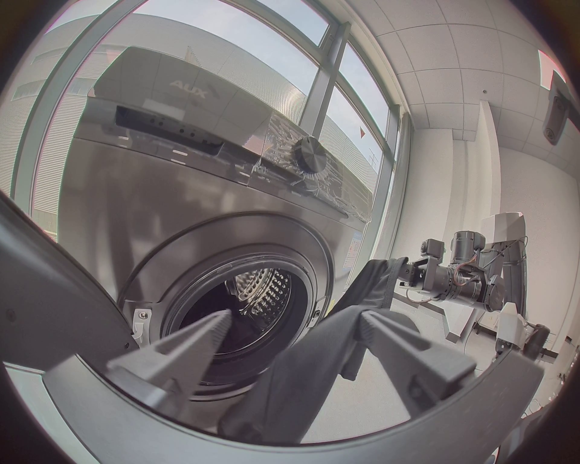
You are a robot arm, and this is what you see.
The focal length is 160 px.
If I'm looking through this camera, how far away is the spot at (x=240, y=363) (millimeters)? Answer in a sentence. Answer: From the viewpoint of this photo, the spot at (x=240, y=363) is 312 mm away.
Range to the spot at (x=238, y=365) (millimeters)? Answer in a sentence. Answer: From where the picture was taken, the spot at (x=238, y=365) is about 302 mm away.
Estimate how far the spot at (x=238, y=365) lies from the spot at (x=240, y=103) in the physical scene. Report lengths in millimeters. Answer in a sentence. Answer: The Euclidean distance from the spot at (x=240, y=103) to the spot at (x=238, y=365) measures 514 mm.
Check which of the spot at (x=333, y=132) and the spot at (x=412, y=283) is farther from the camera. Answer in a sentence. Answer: When the spot at (x=333, y=132) and the spot at (x=412, y=283) are compared by camera distance, the farther is the spot at (x=333, y=132).
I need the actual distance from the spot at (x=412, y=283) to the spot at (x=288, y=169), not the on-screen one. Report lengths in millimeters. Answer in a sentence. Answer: The Euclidean distance from the spot at (x=412, y=283) to the spot at (x=288, y=169) measures 278 mm.
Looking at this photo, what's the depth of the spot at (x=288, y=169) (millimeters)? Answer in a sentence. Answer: The image puts the spot at (x=288, y=169) at a depth of 212 mm.
